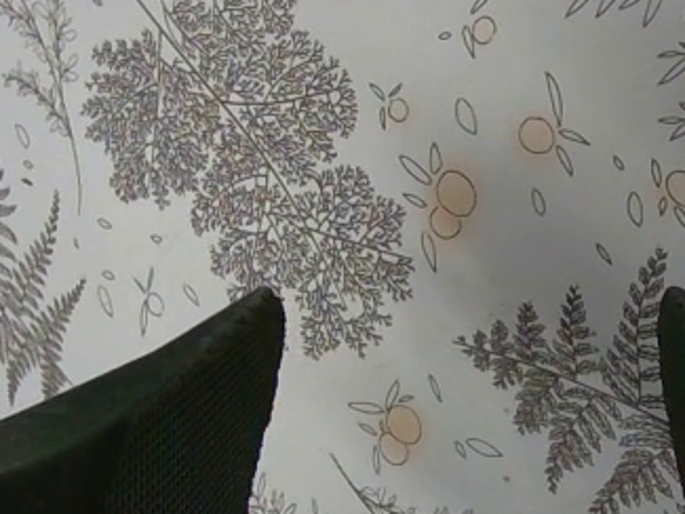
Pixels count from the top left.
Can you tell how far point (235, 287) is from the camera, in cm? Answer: That's 23.3 centimetres.
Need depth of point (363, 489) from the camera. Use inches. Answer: The depth is 8.6 inches.
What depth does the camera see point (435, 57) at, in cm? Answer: I'd estimate 18.7 centimetres.
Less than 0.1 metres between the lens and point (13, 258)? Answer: No.
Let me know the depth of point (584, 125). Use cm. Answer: That's 16.9 centimetres.
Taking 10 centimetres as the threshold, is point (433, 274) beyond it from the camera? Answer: Yes.
